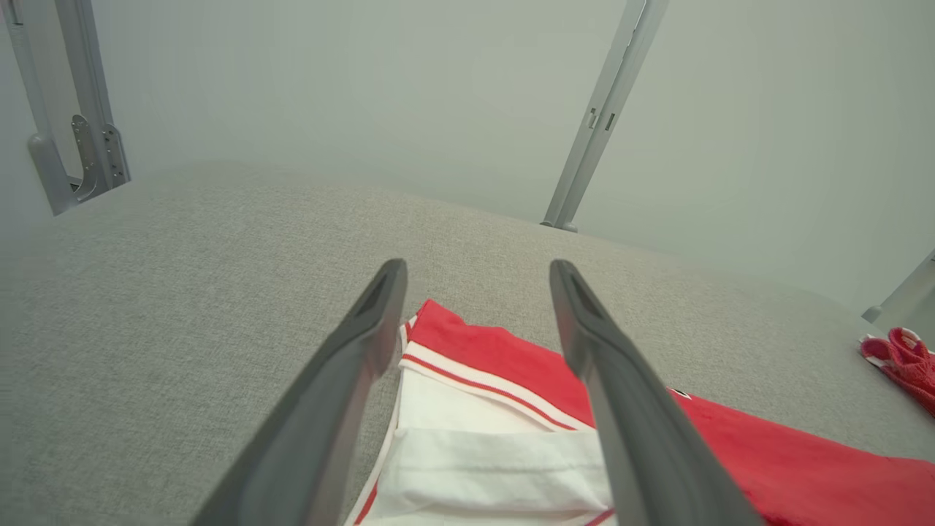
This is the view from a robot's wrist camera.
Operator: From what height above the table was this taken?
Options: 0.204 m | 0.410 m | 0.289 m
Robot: 0.204 m
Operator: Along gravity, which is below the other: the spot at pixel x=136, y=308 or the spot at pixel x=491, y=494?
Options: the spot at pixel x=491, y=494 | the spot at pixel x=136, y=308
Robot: the spot at pixel x=136, y=308
